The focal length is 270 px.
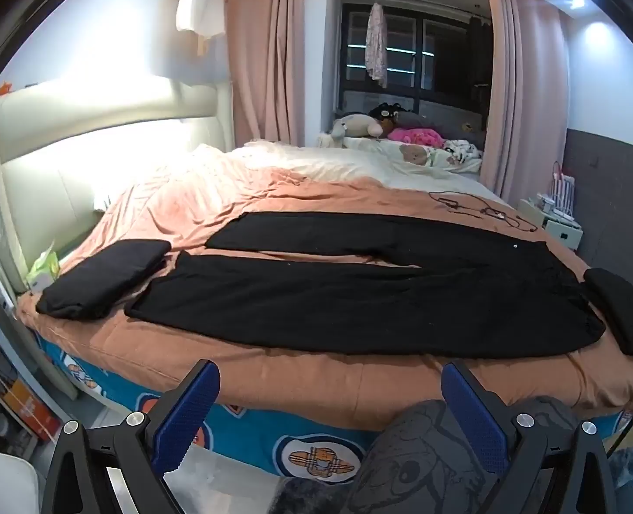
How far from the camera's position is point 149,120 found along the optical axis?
0.956m

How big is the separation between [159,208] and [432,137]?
5.718 feet

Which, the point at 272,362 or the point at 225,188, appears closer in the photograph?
the point at 272,362

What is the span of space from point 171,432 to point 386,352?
287 mm

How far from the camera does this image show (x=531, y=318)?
34.0 cm

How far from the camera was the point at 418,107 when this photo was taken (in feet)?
7.089

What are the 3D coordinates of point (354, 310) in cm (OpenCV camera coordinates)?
(5.4, 7.7, 38.1)

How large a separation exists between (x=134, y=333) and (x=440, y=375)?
0.431 meters

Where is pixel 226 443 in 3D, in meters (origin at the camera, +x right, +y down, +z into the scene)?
(-0.159, 0.311, 0.357)

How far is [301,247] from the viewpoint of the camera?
588mm

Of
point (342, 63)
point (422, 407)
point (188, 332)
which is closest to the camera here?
point (422, 407)

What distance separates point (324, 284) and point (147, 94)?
122.8 cm

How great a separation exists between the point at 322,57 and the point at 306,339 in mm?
1817

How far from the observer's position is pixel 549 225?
1.024m

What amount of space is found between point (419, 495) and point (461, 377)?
140 mm

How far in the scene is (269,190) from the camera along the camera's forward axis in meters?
1.001

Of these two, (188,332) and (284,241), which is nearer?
(188,332)

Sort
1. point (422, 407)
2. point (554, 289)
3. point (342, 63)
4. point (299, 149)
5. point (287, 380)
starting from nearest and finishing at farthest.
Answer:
point (422, 407) → point (287, 380) → point (554, 289) → point (299, 149) → point (342, 63)

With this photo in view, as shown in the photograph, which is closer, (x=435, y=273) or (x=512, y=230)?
(x=435, y=273)

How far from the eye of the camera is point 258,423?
0.329 meters

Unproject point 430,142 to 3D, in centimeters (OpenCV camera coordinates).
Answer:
(78.7, -82.7, 165.4)

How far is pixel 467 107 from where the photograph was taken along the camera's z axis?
202.2cm

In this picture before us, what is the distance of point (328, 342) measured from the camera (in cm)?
32.1
